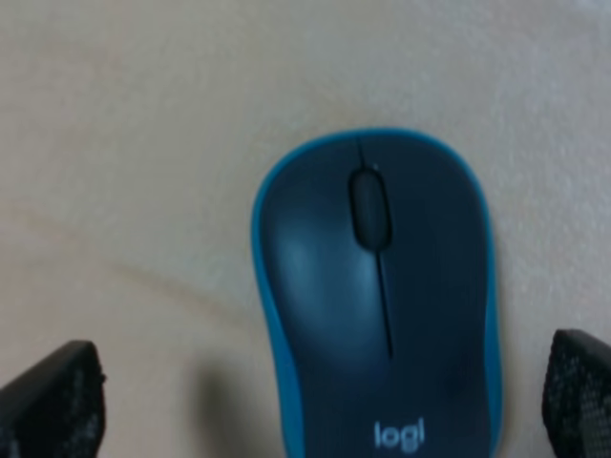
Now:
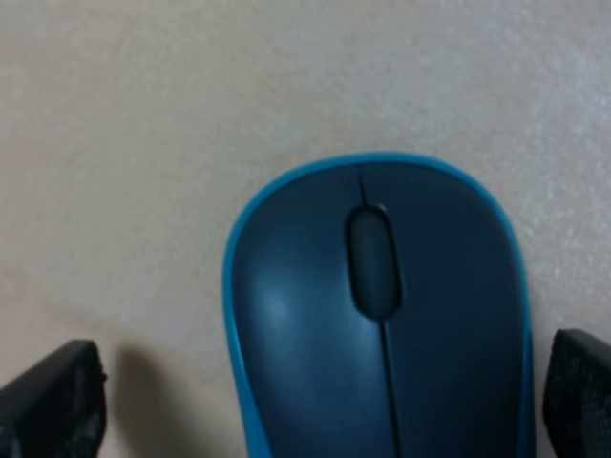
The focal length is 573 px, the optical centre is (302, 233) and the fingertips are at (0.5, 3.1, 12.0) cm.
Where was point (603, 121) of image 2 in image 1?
[554, 102]
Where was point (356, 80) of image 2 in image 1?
[355, 71]
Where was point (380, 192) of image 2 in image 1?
[375, 156]
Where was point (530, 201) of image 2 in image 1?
[496, 167]
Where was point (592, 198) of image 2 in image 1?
[546, 163]
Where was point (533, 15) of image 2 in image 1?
[494, 15]
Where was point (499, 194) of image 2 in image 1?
[471, 161]
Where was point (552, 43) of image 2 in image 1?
[510, 38]
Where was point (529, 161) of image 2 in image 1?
[494, 135]
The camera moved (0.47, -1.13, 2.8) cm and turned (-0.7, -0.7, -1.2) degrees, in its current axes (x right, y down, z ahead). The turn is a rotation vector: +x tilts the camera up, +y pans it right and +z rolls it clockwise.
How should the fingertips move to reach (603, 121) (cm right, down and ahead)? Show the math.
In image 1: (554, 102)
Lens distortion: small
Corrected for the turn = (554, 102) rotated by (0.7, 0.7, 1.2) degrees = (566, 99)
Shift in x = 566 − 603 = -37 px
Pixels from centre = 566 − 302 = 264 px
Depth = (focal length × move right − pixels from centre × move ahead) / shift = (573 × 0.47 − 264 × 2.8) / (-37) = (269.31 − 739.2) / (-37) = -469.89 / (-37) = 12.7 cm
Right of the camera = (x − centre x) × depth / focal length = (603 − 302) × 12.7 / 573 = 6.7 cm
Down from the camera = (y − centre y) × depth / focal length = (121 − 233) × 12.7 / 573 = -2.5 cm
From the fingertips = (right, down, depth) − fingertips = (6.7, -2.5, 12.7) − (0.5, 3.1, 12.0) = (6.2, -5.6, 0.7) cm
Between the fingers? no
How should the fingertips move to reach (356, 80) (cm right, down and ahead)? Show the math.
In image 1: (355, 71)
Lens distortion: small, but the shift is too small to rely on once the turn is undone
Depth ≈ 12.0 cm
Right of the camera = (x − centre x) × depth / focal length = (356 − 302) × 12.0 / 573 = 1.1 cm
Down from the camera = (y − centre y) × depth / focal length = (80 − 233) × 12.0 / 573 = -3.2 cm
From the fingertips = (right, down, depth) − fingertips = (1.1, -3.2, 12.0) − (0.5, 3.1, 12.0) = (0.6, -6.3, 0.0) cm
Between the fingers? no
